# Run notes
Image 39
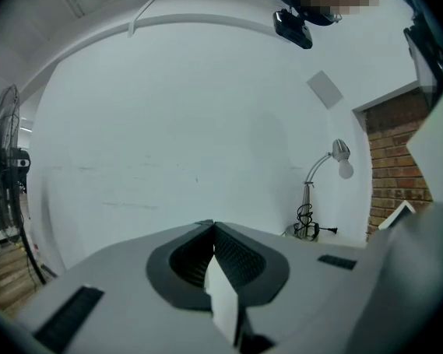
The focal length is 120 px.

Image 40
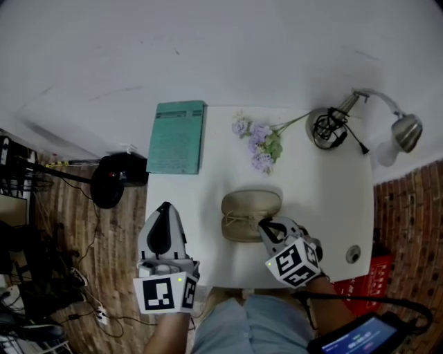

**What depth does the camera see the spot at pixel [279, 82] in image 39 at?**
50.6cm

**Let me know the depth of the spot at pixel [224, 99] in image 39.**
45.3cm

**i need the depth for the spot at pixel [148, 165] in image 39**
40.9cm

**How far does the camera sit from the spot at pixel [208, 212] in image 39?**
45.1cm

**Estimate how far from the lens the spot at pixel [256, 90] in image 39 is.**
48.0cm

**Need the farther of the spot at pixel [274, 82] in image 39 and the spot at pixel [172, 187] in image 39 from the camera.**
the spot at pixel [274, 82] in image 39

